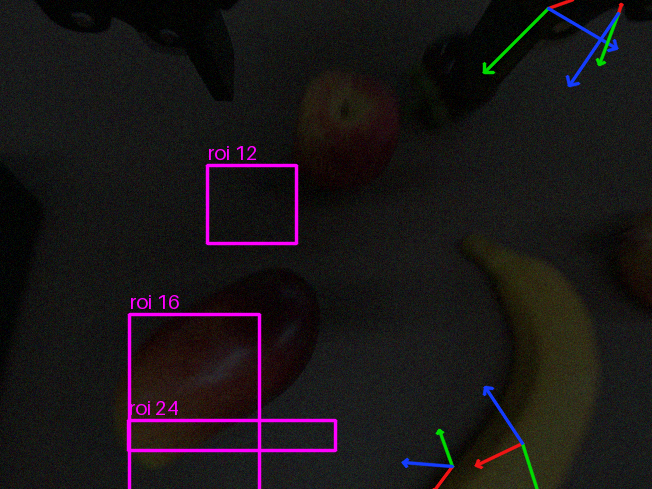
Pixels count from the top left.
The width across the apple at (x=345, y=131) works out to 2.5 inches.
